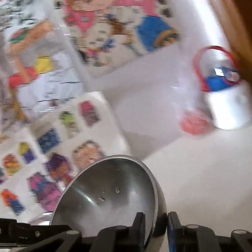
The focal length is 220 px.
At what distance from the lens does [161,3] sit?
20.13 inches

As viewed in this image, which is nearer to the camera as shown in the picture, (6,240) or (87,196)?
(6,240)

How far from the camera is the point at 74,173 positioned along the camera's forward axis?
52.9cm

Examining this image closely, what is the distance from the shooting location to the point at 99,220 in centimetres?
17.8

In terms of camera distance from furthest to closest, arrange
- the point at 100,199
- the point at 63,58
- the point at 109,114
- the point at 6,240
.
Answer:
1. the point at 109,114
2. the point at 63,58
3. the point at 100,199
4. the point at 6,240

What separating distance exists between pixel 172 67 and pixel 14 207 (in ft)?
1.817

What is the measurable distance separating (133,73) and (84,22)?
17.9 cm

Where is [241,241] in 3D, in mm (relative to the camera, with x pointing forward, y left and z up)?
(67, -44, -44)

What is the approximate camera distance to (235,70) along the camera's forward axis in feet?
1.393

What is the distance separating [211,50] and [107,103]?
279 millimetres

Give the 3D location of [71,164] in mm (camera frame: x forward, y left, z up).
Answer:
(524, 137, -91)

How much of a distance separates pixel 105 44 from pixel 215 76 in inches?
10.43

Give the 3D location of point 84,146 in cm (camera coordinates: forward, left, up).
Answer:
(52.8, 10.1, -4.8)

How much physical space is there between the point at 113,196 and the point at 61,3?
0.480 meters

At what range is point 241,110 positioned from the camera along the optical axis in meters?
0.439

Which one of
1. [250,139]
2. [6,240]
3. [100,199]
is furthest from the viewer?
[250,139]

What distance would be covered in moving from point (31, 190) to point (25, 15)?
0.434m

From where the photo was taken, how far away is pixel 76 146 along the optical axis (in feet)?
1.716

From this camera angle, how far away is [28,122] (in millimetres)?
485

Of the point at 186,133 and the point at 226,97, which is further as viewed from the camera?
the point at 186,133

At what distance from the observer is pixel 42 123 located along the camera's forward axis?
493 millimetres

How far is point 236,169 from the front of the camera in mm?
347
